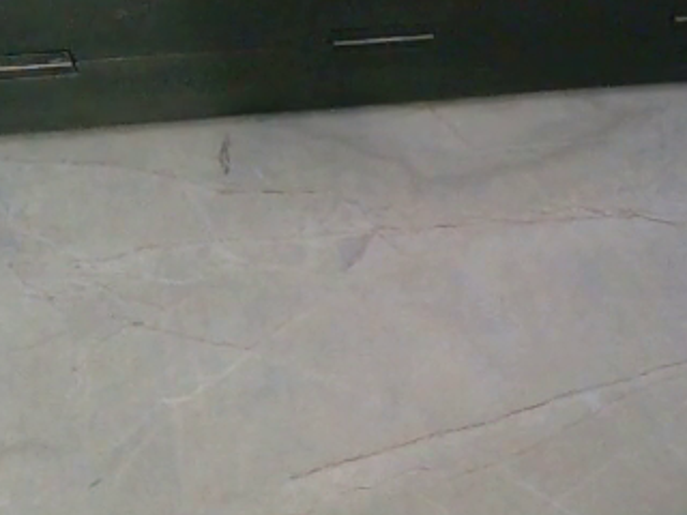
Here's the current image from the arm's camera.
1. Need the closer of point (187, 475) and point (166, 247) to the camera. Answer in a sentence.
Of point (187, 475) and point (166, 247), nearest the camera position is point (187, 475).
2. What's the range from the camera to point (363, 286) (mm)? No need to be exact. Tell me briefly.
The camera is separated from point (363, 286) by 178 mm.
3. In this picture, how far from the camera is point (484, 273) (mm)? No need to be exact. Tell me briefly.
The camera's distance to point (484, 273) comes out to 177 mm.
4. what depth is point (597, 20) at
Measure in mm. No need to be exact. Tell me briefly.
The z-distance from the camera to point (597, 20) is 189 mm.
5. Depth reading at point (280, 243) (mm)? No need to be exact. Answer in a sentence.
From the viewpoint of this photo, point (280, 243) is 187 mm away.
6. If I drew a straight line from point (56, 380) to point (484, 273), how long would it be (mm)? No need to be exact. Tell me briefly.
Point (56, 380) and point (484, 273) sit about 87 mm from each other.
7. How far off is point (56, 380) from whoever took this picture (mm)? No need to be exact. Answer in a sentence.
Seen from the camera, point (56, 380) lies at a depth of 171 mm.
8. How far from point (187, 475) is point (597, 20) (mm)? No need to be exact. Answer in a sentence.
A string stretched from point (597, 20) to point (187, 475) would measure 132 mm.
